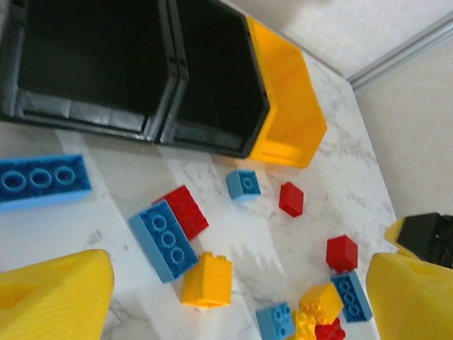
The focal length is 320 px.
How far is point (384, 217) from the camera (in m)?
0.645
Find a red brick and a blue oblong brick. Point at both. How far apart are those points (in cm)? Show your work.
Red brick: at (185, 211), depth ≈ 29.2 cm
Blue oblong brick: at (164, 239), depth ≈ 27.7 cm
Difference across the image ≈ 2.8 cm
Depth difference = 29.2 - 27.7 = 1.5 cm
Straight-line distance = √(difference across the image² + depth difference²) = √(2.8² + 1.5²) = 3.2 cm
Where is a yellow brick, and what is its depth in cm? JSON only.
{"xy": [207, 280], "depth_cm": 26.7}
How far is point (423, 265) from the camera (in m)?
0.081
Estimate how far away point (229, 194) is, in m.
0.370
